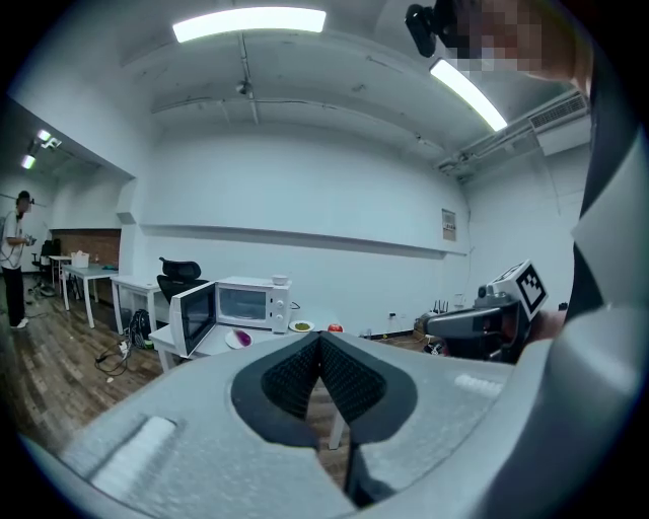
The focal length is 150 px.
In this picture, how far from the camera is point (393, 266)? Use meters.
The camera is 2.199 meters from point (393, 266).
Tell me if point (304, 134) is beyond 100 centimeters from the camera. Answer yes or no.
Yes.
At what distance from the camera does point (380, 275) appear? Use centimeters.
It's 215.9 centimeters away.
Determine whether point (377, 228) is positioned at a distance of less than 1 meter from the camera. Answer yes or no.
No.
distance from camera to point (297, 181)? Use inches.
Roughly 71.7 inches from the viewpoint.
